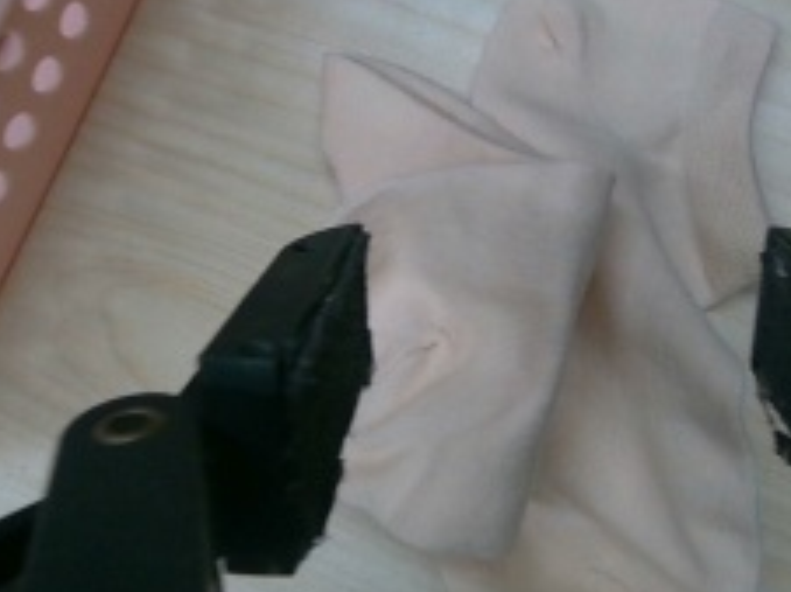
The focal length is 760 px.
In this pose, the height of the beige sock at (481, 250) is 2.6 centimetres.
